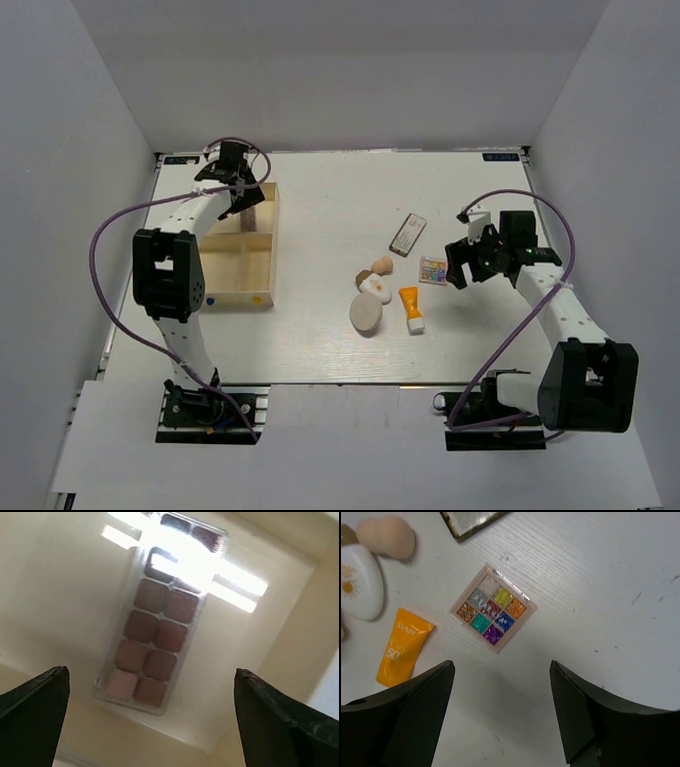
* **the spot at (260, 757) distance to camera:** 110 millimetres
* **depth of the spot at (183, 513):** 214 millimetres
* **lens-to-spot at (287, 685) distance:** 204 millimetres
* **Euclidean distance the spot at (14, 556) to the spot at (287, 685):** 187 millimetres
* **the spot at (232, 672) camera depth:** 241 millimetres
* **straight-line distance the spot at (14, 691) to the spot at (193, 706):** 154 millimetres
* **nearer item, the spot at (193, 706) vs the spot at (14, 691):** the spot at (14, 691)
